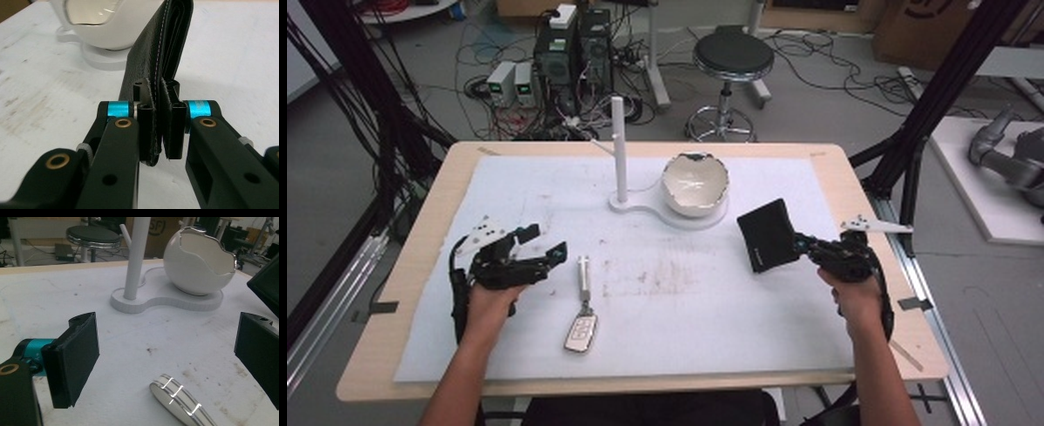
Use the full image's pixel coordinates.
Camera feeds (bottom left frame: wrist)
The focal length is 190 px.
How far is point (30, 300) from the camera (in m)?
0.263
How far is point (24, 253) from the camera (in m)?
1.940
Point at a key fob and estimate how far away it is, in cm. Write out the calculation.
Pixel: (180, 401)
Edges: (173, 414), (192, 395)
Size in the image = √((192 − 173)² + (414 − 395)²) = 27 px
Actual size ≈ 2.4 cm
Depth = focal length × actual size / size in the image = 190 × 2.4 / 27 = 16.9 cm
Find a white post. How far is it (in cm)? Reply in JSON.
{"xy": [137, 256], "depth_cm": 26.2}
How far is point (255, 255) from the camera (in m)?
3.574
